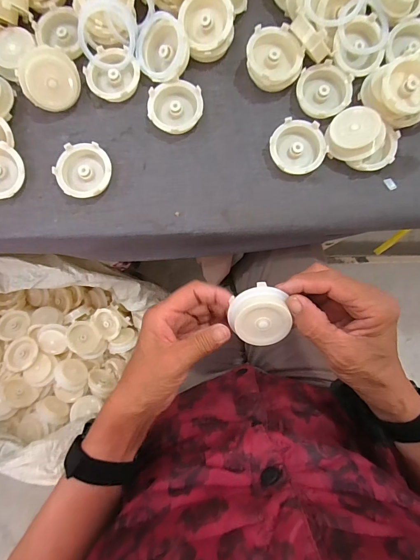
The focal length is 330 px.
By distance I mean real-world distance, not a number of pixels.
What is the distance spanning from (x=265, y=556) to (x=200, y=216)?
0.286 m

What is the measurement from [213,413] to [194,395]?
3.9 centimetres

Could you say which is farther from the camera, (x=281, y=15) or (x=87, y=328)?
(x=87, y=328)

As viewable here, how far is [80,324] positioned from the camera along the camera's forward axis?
0.588 metres

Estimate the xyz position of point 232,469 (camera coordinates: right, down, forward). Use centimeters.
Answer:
(1.8, 15.2, 26.6)

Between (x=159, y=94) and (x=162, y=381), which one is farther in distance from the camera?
(x=159, y=94)

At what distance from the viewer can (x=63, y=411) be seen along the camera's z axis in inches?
22.23

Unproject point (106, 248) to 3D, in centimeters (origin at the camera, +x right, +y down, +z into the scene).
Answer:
(-11.8, -3.7, 37.9)

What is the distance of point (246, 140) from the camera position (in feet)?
1.197

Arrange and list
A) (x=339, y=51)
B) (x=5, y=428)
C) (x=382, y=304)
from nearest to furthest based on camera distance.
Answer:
(x=382, y=304) < (x=339, y=51) < (x=5, y=428)

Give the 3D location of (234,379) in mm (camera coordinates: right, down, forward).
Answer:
(30, 122, 405)

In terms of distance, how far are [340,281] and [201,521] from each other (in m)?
0.197

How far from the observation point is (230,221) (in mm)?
358

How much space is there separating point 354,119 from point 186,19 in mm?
211

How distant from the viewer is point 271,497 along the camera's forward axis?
0.726 feet

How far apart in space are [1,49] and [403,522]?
0.572 m

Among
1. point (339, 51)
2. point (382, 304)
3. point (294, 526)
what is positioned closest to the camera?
point (294, 526)

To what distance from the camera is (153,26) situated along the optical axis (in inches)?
13.83

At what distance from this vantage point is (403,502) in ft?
0.836

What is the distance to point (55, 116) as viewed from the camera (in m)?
0.377

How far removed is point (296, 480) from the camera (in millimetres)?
254

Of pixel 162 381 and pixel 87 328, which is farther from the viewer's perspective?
pixel 87 328

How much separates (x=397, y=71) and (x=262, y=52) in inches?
5.48
